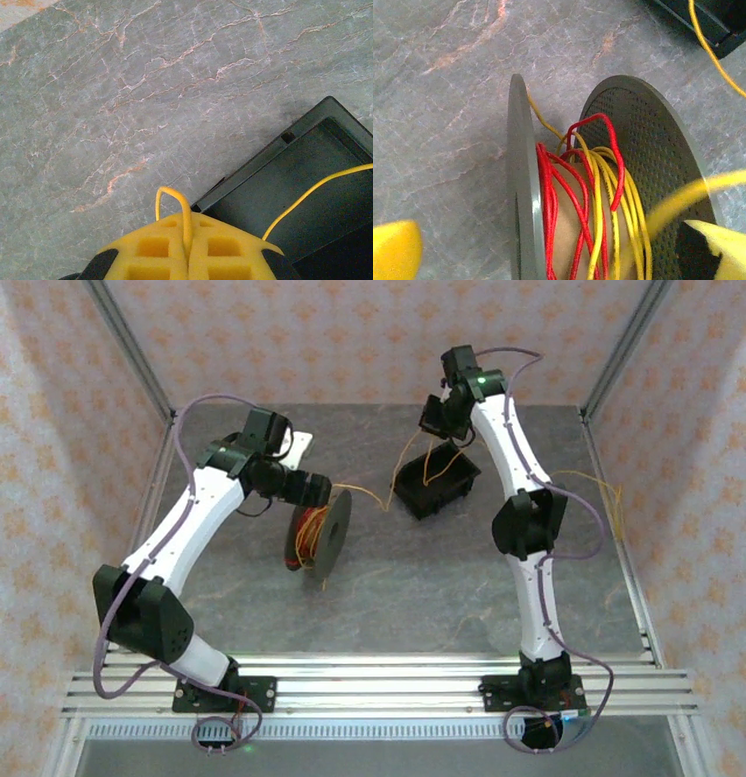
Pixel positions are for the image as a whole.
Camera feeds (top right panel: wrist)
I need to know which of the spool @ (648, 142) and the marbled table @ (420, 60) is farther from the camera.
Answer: I'd go with the marbled table.
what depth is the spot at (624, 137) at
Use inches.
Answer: 6.9 inches or so.
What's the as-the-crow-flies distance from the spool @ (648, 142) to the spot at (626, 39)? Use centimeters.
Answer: 19.5 centimeters or so.
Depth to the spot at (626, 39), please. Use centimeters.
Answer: I'd estimate 31.2 centimeters.
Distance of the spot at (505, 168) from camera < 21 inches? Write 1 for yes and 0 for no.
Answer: 1
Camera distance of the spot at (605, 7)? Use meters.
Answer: Somewhere near 0.308 meters.
